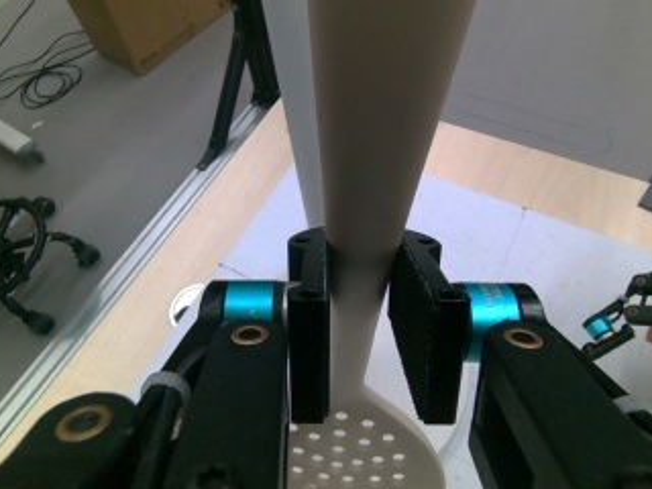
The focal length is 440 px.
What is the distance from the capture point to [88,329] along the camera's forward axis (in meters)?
1.103

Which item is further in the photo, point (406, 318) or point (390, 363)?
point (390, 363)

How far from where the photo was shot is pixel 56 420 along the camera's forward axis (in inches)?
2.13

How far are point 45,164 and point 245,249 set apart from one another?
1.286 metres

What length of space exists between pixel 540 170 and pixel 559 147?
982 millimetres

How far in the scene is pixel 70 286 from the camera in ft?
3.859

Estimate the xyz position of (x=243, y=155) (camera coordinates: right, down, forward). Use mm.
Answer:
(-104, -112, 555)

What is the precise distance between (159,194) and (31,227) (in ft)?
1.166

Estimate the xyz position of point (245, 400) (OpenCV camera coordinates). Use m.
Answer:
(-0.010, 0.020, 0.056)

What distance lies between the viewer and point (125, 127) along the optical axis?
57.98 inches

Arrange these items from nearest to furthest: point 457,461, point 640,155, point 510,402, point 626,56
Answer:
point 510,402 → point 457,461 → point 640,155 → point 626,56

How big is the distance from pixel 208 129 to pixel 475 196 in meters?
1.158

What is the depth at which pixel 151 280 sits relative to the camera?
1.547ft

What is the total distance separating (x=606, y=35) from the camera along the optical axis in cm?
158.9

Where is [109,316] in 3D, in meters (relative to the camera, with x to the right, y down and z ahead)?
(-0.225, 0.075, 0.454)

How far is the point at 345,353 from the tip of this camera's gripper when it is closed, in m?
0.035

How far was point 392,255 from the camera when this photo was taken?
10.0 cm

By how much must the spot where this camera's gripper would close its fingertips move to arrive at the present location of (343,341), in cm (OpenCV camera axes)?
(-0.2, 2.1, 1.7)

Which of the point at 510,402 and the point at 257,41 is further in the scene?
the point at 257,41

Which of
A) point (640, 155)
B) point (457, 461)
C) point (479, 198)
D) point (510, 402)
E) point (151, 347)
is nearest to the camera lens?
point (510, 402)

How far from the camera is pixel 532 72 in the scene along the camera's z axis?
4.984ft

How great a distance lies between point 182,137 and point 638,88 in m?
1.495

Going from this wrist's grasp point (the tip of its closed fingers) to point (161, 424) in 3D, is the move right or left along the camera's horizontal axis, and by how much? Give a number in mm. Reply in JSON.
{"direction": "left", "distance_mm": 29}

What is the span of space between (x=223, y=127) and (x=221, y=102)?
0.072m

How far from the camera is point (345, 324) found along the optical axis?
0.123 metres

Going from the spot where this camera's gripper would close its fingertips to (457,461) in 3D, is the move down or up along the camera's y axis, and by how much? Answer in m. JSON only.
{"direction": "down", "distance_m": 0.163}

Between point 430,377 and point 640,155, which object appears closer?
point 430,377
